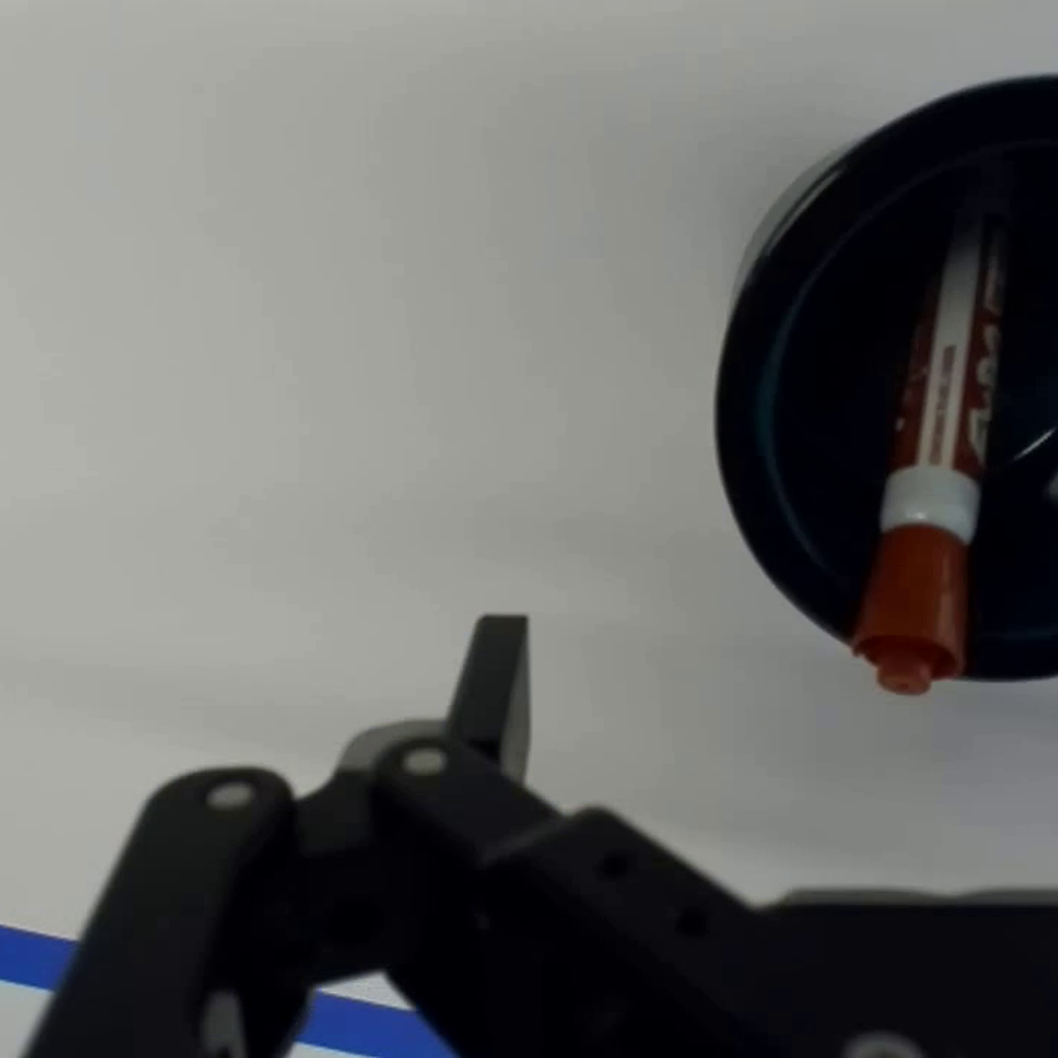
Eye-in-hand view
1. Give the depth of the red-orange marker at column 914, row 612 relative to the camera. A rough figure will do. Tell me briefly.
About 182 mm from the camera.
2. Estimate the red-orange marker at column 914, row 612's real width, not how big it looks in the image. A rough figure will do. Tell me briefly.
Close to 16 mm.
